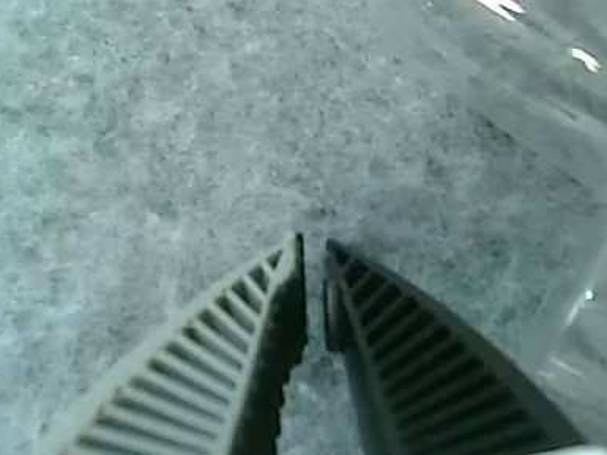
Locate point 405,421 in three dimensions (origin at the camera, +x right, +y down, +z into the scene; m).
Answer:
(0.013, 0.024, 0.090)

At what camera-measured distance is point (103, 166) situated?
16.1 cm

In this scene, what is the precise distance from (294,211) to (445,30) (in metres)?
0.053

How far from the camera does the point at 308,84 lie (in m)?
0.160

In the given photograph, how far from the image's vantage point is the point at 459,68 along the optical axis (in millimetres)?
156

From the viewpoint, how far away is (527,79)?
15.1 cm

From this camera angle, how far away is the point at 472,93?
15.7 cm

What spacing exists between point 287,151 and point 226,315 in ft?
0.179

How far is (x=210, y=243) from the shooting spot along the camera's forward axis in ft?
0.516

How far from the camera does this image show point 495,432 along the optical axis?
0.086 meters

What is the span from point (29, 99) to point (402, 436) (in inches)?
4.68

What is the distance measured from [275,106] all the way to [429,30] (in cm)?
3.9

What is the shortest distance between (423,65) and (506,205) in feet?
0.122

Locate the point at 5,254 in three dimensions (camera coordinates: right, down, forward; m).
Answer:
(-0.063, 0.005, 0.160)

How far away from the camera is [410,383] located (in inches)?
3.82

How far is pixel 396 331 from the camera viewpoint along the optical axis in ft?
0.358

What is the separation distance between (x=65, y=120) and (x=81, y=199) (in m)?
0.018

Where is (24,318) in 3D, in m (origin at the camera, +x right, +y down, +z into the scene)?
(-0.058, 0.019, 0.158)
